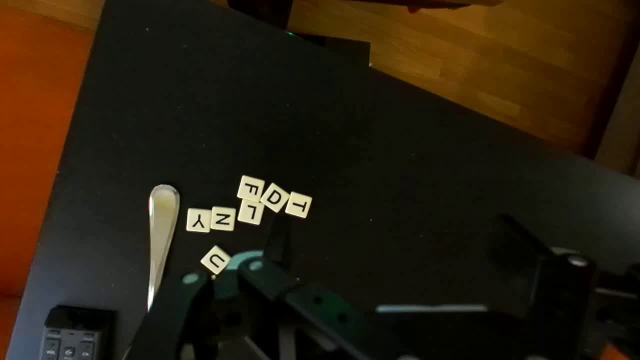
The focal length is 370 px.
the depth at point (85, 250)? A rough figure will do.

301 mm

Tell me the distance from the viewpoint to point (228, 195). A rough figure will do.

309 mm

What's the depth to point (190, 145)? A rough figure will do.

298 mm

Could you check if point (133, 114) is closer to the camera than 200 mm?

No

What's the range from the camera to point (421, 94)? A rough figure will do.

319 mm

